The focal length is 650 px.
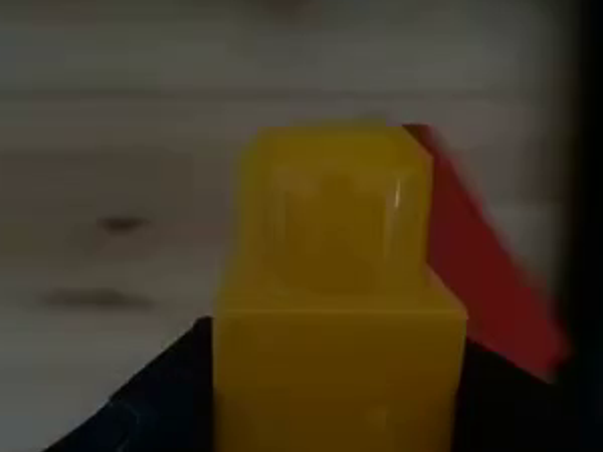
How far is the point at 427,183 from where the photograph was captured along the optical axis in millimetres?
87

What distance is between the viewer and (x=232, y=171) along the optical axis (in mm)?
161

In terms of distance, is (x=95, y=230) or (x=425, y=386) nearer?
(x=425, y=386)

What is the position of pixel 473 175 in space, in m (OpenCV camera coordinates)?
(0.046, -0.014, 0.180)

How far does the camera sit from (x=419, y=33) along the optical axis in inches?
6.65

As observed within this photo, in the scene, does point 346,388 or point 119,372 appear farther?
point 119,372

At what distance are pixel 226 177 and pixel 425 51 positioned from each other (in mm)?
61

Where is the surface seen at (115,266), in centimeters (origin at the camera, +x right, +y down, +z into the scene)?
(-4.5, 1.0, 15.7)

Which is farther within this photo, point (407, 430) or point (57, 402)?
point (57, 402)

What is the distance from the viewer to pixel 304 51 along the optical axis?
0.161 metres

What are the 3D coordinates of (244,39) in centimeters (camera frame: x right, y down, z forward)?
(-1.4, -4.5, 15.7)

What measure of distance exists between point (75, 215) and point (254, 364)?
3.51 inches

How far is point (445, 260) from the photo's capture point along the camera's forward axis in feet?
0.539

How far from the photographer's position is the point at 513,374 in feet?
0.281

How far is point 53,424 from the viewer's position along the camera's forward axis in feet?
0.521

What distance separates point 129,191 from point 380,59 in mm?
71

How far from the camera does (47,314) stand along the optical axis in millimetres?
154

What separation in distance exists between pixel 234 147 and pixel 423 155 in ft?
0.260

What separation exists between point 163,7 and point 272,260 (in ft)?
0.297

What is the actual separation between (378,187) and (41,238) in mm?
99

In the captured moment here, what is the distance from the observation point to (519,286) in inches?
6.75
